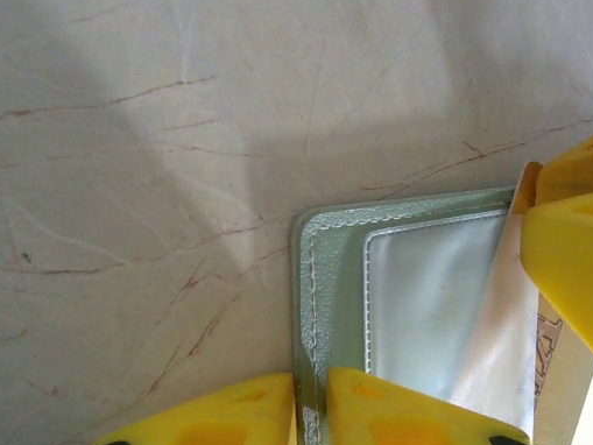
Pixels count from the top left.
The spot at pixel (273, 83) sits eight centimetres from the camera.
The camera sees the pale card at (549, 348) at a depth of twelve centimetres.
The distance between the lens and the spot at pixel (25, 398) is seven centimetres.
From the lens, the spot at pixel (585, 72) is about thirteen centimetres away.
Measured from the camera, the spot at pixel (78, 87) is six centimetres away.
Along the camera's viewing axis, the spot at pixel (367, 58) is nine centimetres out.
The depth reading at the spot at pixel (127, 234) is seven centimetres.
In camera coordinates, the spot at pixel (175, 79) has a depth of seven centimetres.
